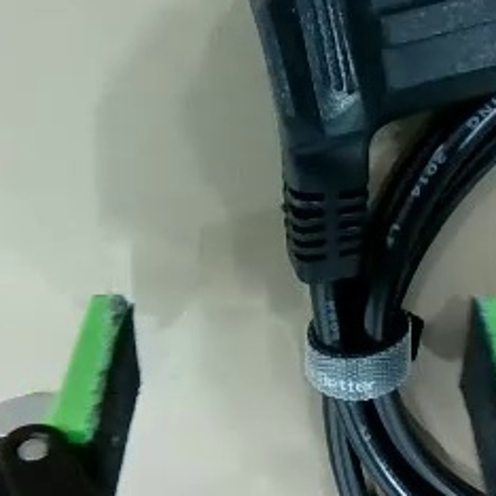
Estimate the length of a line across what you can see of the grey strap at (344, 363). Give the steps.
Real size ≈ 2.1 cm
Opposite edges: (305, 367), (413, 358)
Apparent size = √((413 - 305)² + (367 - 358)²) = 108 px
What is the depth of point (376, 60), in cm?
10.5
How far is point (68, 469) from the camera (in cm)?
9.1
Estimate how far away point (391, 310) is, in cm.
13.7
